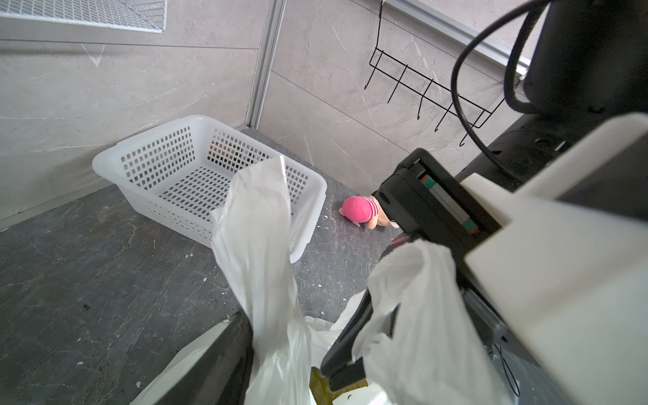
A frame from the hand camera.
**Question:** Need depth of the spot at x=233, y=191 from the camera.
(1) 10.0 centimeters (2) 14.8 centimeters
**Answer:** (1) 10.0 centimeters

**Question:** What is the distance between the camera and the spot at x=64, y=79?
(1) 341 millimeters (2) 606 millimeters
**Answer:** (1) 341 millimeters

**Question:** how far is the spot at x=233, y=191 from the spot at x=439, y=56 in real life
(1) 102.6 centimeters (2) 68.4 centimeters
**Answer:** (2) 68.4 centimeters

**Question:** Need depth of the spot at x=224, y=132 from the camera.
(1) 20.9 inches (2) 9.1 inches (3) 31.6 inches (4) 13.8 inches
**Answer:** (1) 20.9 inches

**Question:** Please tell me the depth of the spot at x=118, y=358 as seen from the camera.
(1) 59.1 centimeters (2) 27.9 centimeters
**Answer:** (2) 27.9 centimeters

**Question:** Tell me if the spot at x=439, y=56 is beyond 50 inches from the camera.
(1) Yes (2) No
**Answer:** (2) No

